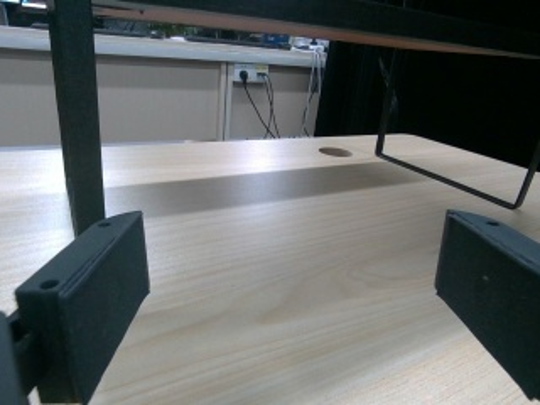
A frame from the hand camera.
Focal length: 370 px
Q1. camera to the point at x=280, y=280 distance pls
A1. approx. 19.5 centimeters

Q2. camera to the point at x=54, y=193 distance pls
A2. approx. 28.8 centimeters

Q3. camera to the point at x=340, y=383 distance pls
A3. approx. 13.7 centimeters

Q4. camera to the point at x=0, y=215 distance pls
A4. approx. 24.8 centimeters

